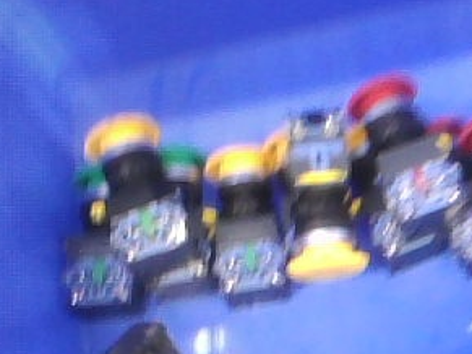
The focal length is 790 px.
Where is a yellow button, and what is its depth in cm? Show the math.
Position in the image: (328, 260)
Edges: (287, 265), (369, 258)
Span in the image = √((369 - 287)² + (265 - 258)²) = 82 px
Real span ≈ 3.8 cm
Depth = focal length × real span / span in the image = 790 × 3.8 / 82 = 36.6 cm
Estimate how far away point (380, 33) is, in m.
0.47
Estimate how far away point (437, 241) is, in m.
0.39
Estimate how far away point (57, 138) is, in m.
0.44
